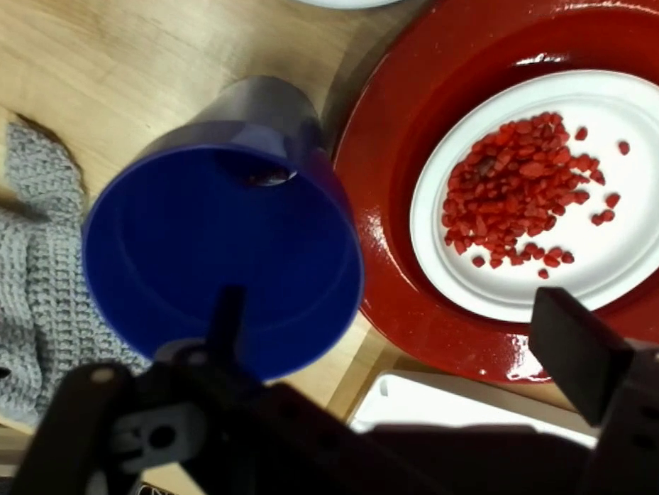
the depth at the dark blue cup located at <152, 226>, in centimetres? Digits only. 19.8
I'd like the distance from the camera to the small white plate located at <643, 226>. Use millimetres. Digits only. 309
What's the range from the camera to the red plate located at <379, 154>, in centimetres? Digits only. 27.6
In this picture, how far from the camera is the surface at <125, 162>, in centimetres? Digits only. 29.6
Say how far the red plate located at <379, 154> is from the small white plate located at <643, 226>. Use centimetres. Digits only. 16.0
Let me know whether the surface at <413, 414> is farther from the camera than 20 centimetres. Yes.
